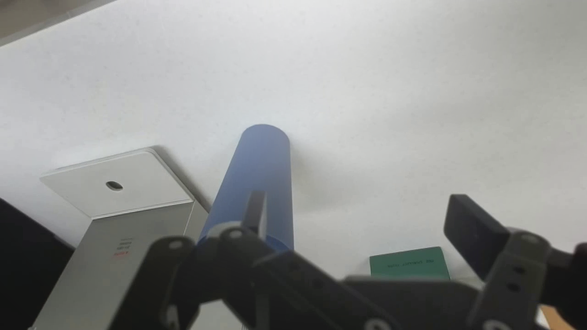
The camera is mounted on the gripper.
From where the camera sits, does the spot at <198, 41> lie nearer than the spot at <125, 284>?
Yes.
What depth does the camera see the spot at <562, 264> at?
11 cm.
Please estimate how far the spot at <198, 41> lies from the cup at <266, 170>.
14 cm.
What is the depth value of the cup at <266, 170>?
32 cm.
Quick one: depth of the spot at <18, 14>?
31 cm.
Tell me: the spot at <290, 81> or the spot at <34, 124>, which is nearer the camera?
The spot at <290, 81>.
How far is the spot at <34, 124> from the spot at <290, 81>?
32 cm.
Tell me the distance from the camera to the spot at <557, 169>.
40 cm.
